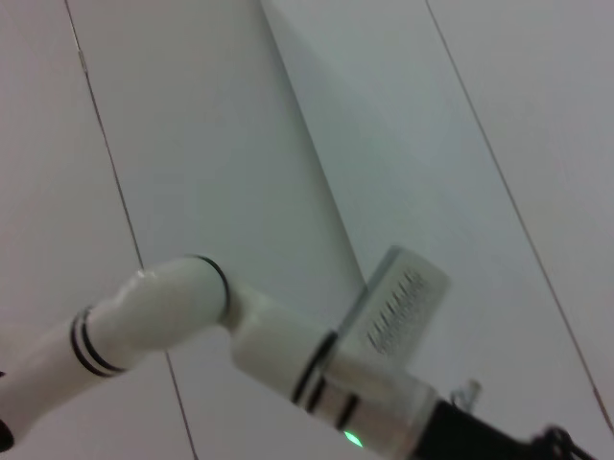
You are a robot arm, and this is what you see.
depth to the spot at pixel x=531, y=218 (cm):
76
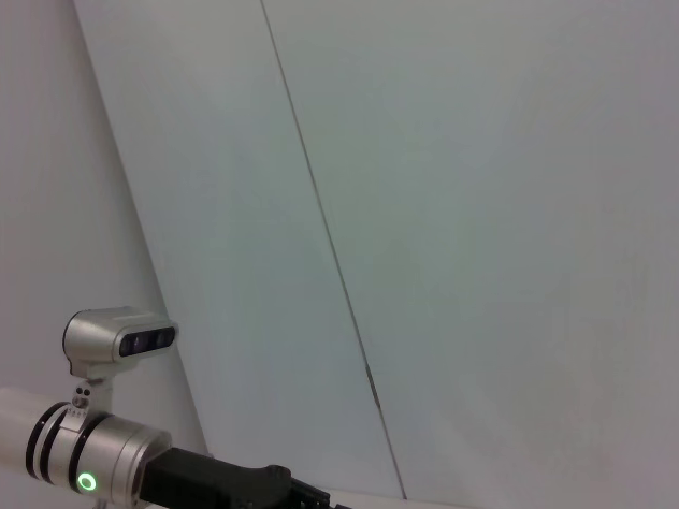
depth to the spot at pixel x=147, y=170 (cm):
99
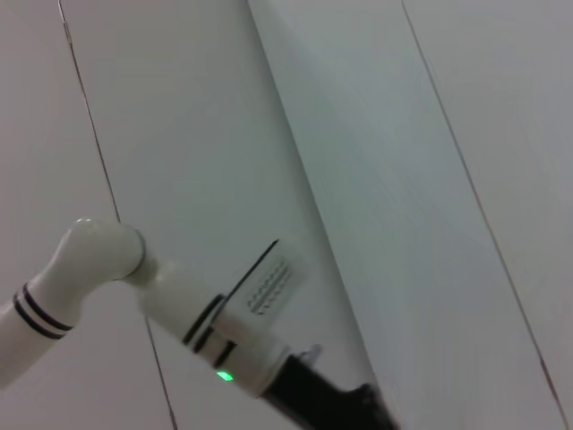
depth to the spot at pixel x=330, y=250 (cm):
114
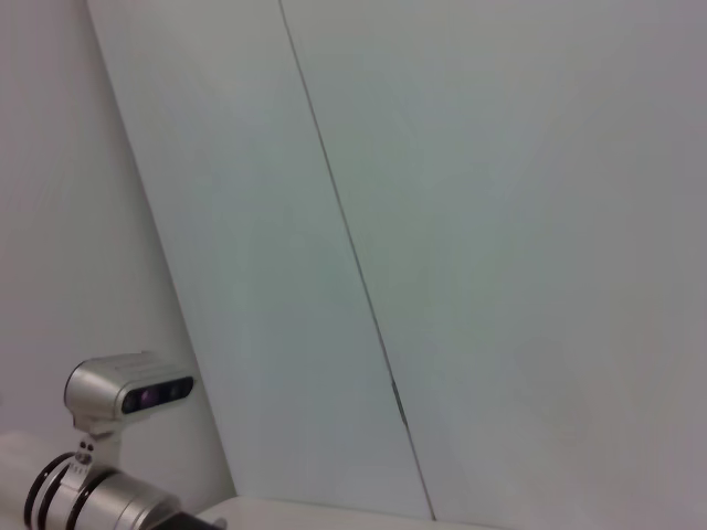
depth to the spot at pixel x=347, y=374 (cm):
82
